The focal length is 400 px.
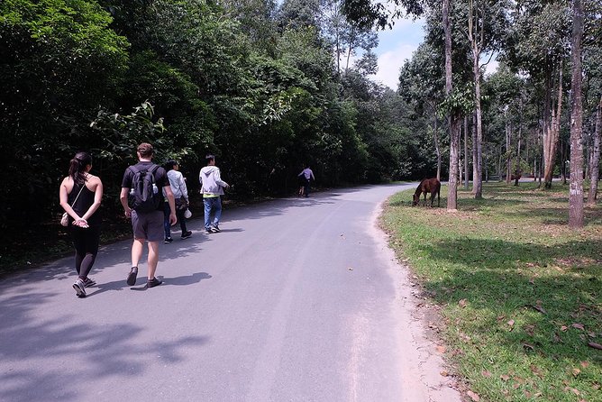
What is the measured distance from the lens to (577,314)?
4477 millimetres

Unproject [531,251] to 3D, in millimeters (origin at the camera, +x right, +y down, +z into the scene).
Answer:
(4326, 957, 7496)

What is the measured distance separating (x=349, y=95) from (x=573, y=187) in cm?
3120

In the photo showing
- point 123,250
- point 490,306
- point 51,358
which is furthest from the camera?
point 123,250

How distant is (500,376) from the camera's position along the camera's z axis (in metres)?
3.23

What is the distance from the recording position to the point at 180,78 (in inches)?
440

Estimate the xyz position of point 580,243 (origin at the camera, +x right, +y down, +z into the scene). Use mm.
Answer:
(5747, 879, 8195)

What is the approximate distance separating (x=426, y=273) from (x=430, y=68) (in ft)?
76.1

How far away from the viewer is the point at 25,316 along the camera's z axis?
440 cm

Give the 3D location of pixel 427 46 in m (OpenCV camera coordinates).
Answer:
(8.43, -10.29, 26.56)

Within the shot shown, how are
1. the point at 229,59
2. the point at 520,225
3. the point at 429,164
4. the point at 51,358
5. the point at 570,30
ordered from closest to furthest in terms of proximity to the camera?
the point at 51,358
the point at 520,225
the point at 229,59
the point at 570,30
the point at 429,164

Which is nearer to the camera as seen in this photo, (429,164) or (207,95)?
(207,95)

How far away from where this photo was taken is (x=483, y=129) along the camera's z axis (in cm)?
4603

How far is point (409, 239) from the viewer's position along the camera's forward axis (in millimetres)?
8852

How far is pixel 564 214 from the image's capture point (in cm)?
1324

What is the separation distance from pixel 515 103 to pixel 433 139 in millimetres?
16121

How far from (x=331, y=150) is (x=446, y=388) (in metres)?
25.9

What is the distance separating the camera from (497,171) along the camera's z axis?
246 ft

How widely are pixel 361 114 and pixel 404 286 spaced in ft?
118

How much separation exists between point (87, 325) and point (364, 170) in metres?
37.5

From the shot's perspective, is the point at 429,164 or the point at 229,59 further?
the point at 429,164

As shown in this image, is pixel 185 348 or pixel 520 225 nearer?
pixel 185 348

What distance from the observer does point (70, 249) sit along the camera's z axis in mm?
7949
